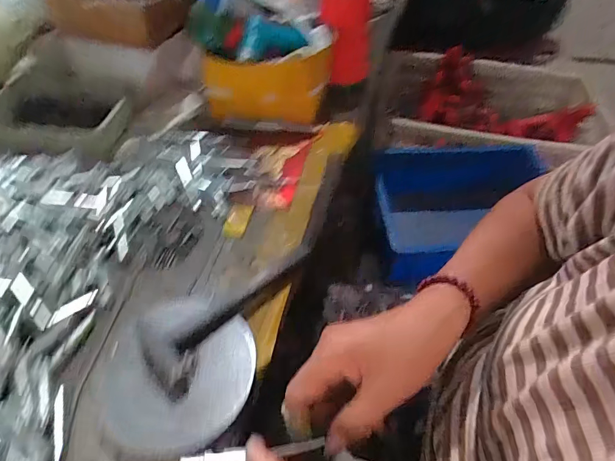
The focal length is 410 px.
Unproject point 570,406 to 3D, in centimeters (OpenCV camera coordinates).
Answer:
(16.1, 10.8, 25.0)

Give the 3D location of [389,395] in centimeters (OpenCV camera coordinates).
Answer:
(5.8, 11.7, 28.9)

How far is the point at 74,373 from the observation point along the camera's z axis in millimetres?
335

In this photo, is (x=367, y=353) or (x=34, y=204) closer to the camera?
(x=367, y=353)

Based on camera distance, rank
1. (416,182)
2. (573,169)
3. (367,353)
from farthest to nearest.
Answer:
(416,182), (573,169), (367,353)

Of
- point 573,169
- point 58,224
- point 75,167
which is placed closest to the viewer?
point 573,169

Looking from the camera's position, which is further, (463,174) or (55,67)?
(463,174)

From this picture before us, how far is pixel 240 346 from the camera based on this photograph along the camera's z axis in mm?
343

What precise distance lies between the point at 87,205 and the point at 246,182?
0.175m

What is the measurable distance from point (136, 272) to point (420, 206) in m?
0.852

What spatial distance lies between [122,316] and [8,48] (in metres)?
0.539

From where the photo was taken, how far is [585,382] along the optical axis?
0.245 metres

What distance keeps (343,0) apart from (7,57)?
542 millimetres

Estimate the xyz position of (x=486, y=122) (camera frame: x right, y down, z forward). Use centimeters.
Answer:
(62.5, -37.7, 142.6)

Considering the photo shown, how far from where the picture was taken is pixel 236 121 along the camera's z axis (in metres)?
0.599

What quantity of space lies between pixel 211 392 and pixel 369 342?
131mm

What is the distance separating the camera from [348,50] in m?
0.842

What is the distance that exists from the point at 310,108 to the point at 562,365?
0.468 meters

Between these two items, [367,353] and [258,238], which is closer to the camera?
[367,353]

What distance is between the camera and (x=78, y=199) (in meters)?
0.427

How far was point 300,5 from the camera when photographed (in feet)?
2.317

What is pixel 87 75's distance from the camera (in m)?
0.697

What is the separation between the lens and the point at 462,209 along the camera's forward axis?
44.22 inches
